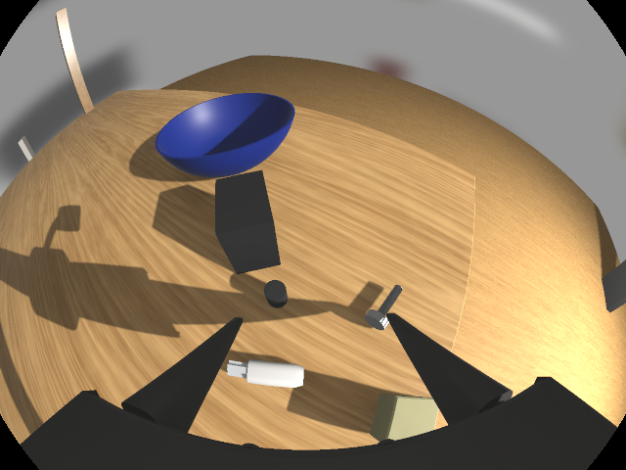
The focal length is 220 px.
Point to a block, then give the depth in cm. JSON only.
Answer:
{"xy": [245, 222], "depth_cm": 14.6}

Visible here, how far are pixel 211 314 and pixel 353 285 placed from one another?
12.4cm

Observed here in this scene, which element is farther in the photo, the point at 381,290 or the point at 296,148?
the point at 296,148

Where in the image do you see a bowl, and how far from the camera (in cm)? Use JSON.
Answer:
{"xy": [226, 133], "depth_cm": 30.8}

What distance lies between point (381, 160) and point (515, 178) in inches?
100.78

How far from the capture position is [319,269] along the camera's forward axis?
0.196m

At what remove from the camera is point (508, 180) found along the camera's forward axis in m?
1.617

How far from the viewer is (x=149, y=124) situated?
14.90 inches

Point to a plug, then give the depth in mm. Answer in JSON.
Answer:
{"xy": [268, 373], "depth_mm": 133}

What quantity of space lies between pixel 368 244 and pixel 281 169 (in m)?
0.144

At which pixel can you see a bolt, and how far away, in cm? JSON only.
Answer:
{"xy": [379, 317], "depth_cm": 15.4}

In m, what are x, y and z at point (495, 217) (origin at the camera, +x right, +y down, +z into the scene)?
(1.363, -0.128, 1.287)

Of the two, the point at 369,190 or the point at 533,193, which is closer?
the point at 369,190

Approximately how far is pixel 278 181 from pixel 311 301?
0.149 m

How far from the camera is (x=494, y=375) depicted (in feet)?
2.246

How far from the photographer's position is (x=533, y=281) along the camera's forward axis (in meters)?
0.978

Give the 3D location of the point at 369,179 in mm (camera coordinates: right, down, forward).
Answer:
(71, -70, 271)

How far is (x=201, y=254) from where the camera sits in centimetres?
19.9

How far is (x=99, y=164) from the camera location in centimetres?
29.7

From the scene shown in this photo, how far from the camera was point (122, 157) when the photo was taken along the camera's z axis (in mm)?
305

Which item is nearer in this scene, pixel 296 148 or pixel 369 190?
pixel 369 190

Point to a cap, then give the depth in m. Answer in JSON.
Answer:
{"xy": [276, 294], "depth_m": 0.161}

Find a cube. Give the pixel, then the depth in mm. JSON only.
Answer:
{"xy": [403, 416], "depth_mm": 99}
